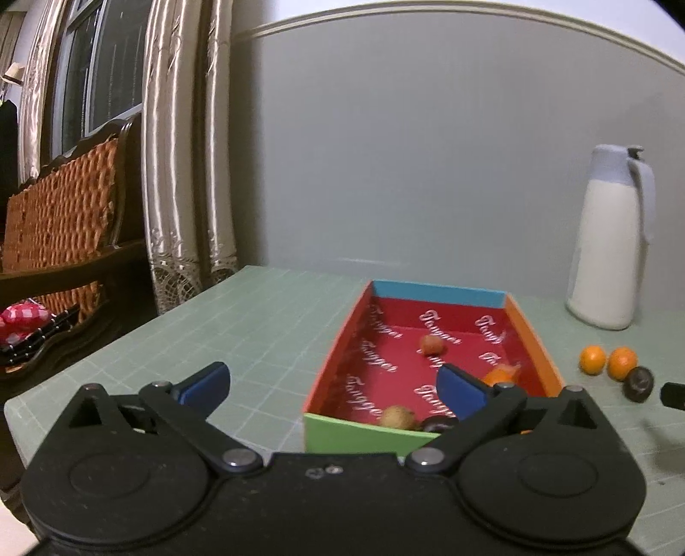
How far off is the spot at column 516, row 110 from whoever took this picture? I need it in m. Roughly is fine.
0.43 m or so.

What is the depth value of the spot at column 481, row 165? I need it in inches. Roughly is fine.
It's about 19 in away.

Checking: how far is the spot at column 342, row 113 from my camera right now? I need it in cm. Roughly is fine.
That's 54 cm.

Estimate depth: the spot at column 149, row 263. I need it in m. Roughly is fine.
It's roughly 0.64 m from the lens.

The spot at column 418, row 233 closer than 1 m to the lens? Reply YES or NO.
YES

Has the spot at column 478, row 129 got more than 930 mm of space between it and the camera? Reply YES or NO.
NO

